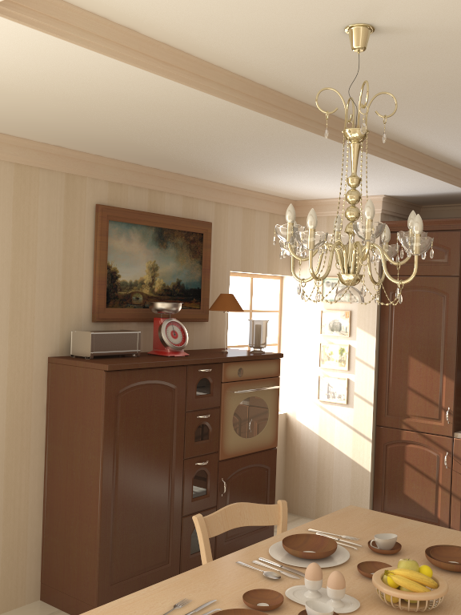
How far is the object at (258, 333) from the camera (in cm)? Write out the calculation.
Edges: (258, 319), (256, 351)
Real span: about 21.1 cm
Span in the image = sqrt((258 - 256)^2 + (351 - 319)^2) = 32 px
Focal length: about 710 px
Distance = focal length * real span / span in the image = 710 * 21.1 / 32 = 468.2 cm
